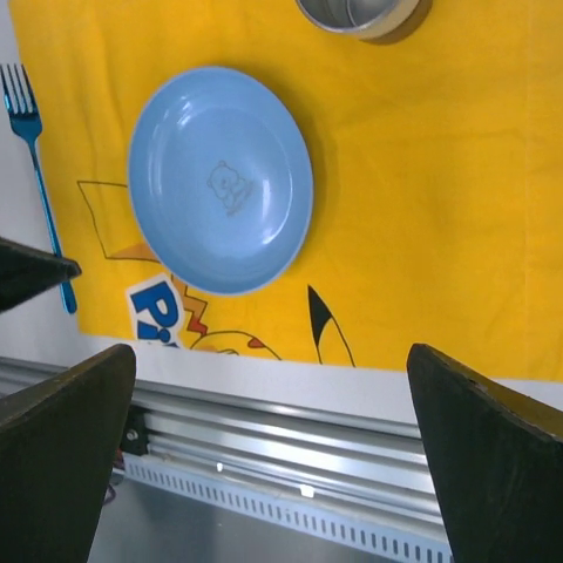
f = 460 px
finger-to-blue plate at (219, 175) gap ... 31.1 centimeters
